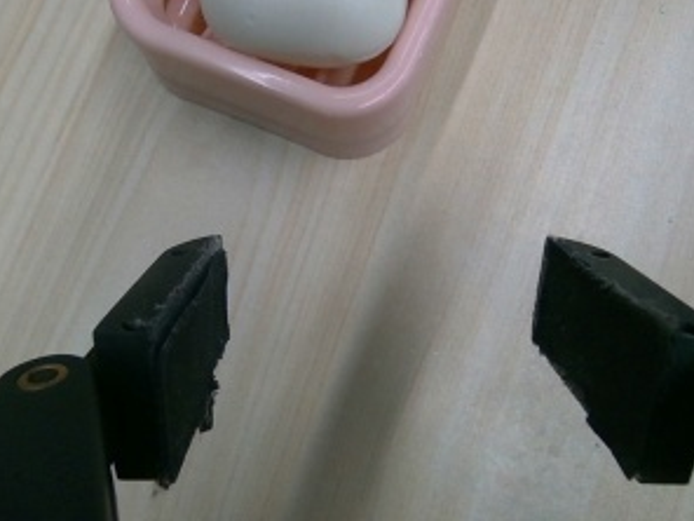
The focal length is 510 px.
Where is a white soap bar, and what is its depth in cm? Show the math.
Location: (301, 10)
Edges: (202, 12), (404, 12)
Apparent size = 404 − 202 = 202 px
Actual size ≈ 4.9 cm
Depth = focal length × actual size / apparent size = 510 × 4.9 / 202 = 12.4 cm
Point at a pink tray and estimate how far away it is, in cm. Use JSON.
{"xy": [336, 109], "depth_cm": 12.5}
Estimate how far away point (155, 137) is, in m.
0.158
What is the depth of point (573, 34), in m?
0.158
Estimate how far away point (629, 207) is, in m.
0.151
